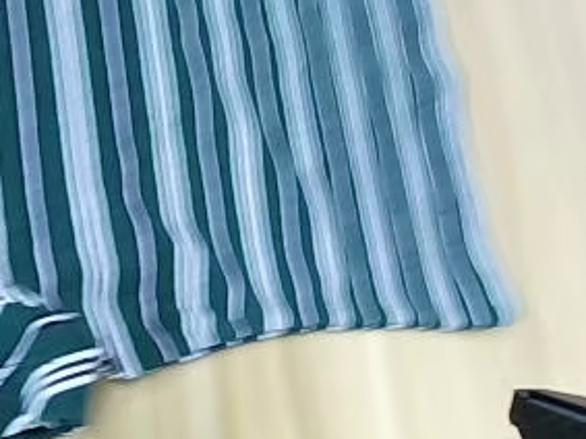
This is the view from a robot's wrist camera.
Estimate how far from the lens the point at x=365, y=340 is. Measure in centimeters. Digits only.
27.1
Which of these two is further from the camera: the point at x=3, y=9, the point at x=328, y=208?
point at x=328, y=208
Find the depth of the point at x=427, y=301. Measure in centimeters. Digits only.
30.2
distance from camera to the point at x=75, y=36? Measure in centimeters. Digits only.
24.0
